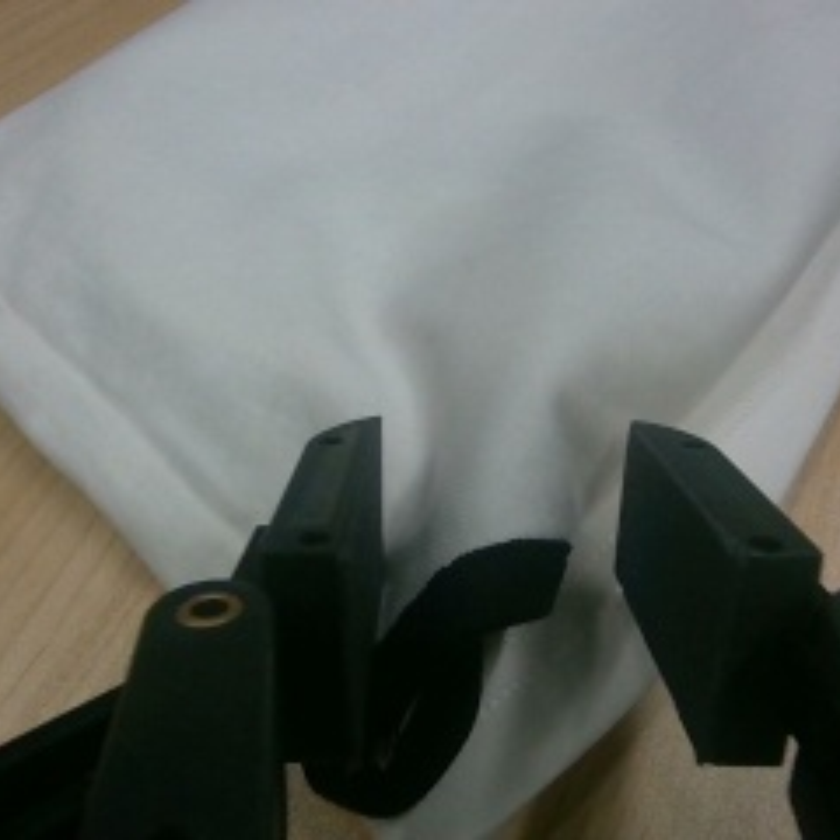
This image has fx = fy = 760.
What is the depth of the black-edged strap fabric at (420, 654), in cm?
9.3
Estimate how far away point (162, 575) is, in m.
0.109
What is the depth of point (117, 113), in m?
0.185
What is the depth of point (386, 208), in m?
0.166
